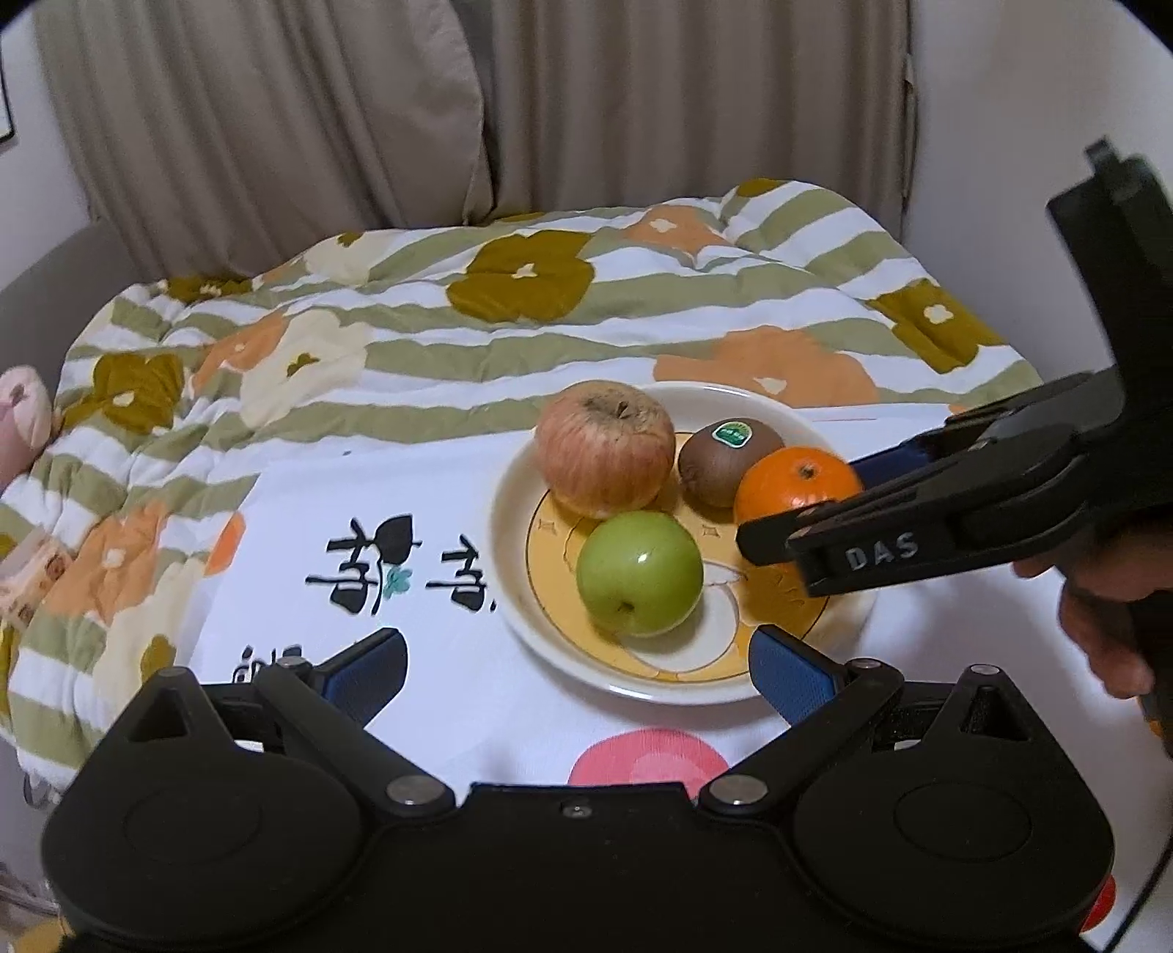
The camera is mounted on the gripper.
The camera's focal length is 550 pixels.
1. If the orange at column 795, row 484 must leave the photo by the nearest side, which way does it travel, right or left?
Right.
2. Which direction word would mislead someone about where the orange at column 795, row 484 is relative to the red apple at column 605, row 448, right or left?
Left.
